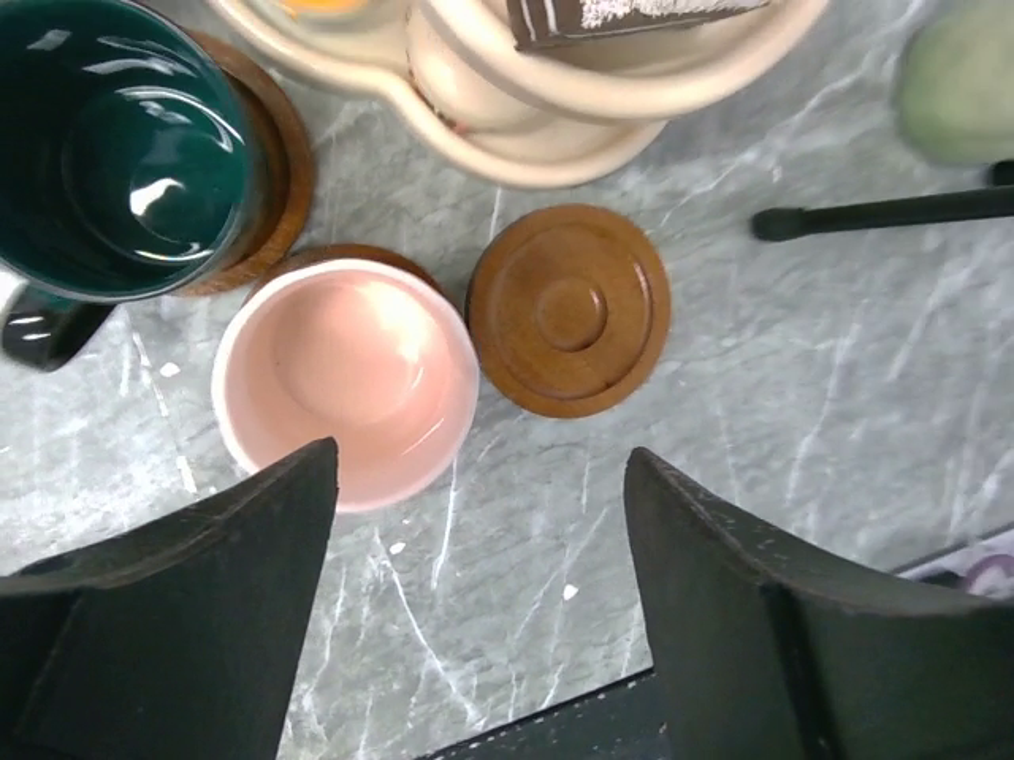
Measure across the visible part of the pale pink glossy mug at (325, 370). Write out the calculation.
Actual span ~ 8.7 cm
Opposite edges: (226, 329), (468, 429)
Apparent span = sqrt((468 - 226)**2 + (429 - 329)**2) = 262 px
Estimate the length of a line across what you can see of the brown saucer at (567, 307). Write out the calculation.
Actual span ~ 10.6 cm
Opposite edges: (538, 213), (603, 408)
Apparent span = sqrt((603 - 538)**2 + (408 - 213)**2) = 206 px
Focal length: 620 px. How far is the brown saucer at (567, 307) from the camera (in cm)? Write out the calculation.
Depth = focal length * actual span / apparent span = 620 * 10.6 / 206 = 31.9 cm
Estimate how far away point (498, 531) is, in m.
0.343
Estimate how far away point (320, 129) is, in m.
0.279
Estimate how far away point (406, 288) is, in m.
0.216
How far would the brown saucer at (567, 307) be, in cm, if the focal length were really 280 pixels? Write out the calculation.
Depth = focal length * actual span / apparent span = 280 * 10.6 / 206 = 14.4 cm
